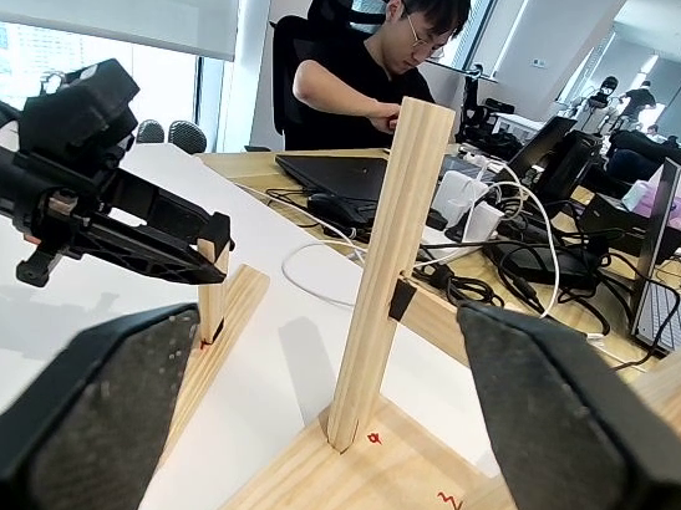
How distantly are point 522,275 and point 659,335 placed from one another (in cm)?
19.6

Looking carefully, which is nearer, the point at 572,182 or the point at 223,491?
the point at 223,491

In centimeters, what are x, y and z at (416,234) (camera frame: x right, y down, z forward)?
(4.3, -1.1, 21.9)

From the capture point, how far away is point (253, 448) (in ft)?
0.817

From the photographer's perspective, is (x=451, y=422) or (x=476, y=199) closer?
(x=451, y=422)

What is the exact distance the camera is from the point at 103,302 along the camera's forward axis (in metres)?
0.323

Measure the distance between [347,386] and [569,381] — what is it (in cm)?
18.5

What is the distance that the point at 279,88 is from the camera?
46.15 inches

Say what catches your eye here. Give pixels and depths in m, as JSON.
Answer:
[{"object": "slanted leg", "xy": [384, 266], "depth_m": 0.215}]

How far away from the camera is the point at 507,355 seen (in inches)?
2.98

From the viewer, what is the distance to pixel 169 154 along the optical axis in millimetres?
650

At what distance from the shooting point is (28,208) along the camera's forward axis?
0.590 ft

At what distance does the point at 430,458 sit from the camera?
0.833ft

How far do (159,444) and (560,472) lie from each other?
0.248ft

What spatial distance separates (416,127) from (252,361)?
0.225 metres

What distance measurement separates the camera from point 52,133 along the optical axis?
16.9 cm

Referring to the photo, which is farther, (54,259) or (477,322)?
(54,259)

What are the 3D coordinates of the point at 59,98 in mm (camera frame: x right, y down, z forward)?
(-120, -66, 164)
